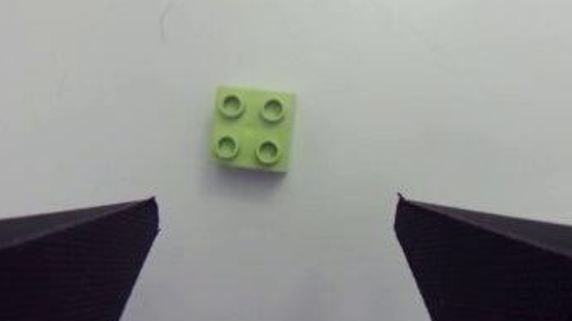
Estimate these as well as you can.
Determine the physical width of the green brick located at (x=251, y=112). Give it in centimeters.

3.1 centimeters

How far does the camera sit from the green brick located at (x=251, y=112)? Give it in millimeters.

148 millimeters

